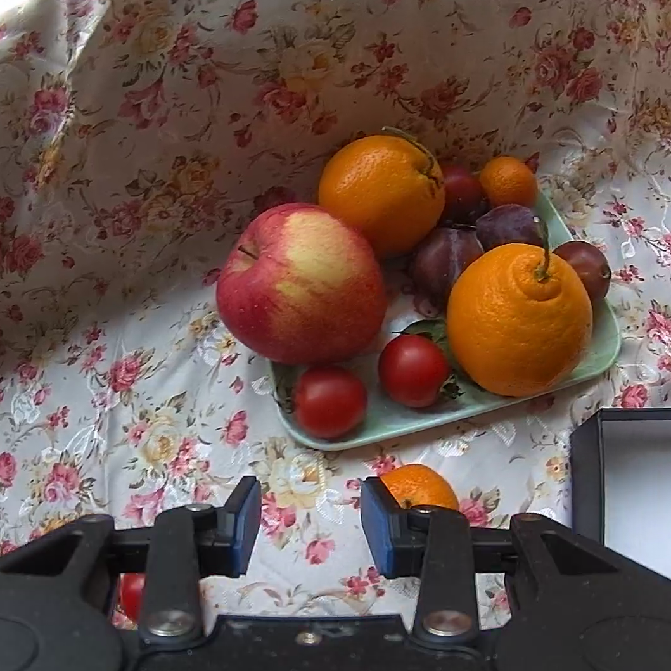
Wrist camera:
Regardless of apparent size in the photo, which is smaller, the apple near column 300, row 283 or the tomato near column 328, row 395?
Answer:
tomato
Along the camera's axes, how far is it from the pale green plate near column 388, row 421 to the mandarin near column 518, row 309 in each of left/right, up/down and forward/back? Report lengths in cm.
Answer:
right by 4.5, up by 4.8, back by 5.2
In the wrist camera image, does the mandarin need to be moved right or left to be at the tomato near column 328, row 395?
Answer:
left
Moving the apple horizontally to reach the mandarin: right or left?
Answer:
right
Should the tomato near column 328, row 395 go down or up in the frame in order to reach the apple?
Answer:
up
